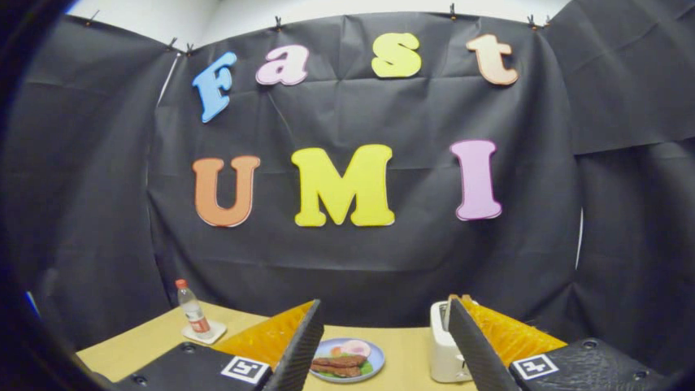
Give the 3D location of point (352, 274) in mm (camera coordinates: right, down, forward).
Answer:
(9, 305, 852)

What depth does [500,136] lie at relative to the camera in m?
0.779

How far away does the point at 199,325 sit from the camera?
0.571 metres

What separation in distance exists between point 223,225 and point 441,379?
3.008 ft

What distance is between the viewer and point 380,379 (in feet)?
1.513

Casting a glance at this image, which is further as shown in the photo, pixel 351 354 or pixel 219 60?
pixel 219 60

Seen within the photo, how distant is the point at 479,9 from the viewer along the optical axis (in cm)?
84.1

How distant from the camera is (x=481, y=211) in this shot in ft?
2.589

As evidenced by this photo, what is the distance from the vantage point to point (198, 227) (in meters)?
0.956

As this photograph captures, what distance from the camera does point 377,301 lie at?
0.833 meters

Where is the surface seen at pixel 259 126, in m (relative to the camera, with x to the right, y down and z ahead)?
(-0.352, -0.302, 0.953)

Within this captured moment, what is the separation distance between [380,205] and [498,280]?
533 millimetres

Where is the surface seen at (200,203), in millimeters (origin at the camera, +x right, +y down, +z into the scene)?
(-613, 41, 956)

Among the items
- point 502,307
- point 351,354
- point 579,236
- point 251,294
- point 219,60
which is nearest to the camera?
point 351,354

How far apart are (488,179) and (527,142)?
23.0cm

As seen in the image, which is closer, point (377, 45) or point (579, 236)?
point (579, 236)

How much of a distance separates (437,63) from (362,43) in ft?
1.097

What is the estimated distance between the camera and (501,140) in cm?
77.8

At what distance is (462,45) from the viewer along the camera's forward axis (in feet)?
2.804

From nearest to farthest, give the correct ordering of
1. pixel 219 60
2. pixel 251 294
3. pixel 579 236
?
pixel 579 236, pixel 251 294, pixel 219 60

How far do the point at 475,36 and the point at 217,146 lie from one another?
1.228m

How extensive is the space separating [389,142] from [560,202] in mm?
666

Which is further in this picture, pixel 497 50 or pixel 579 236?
pixel 497 50
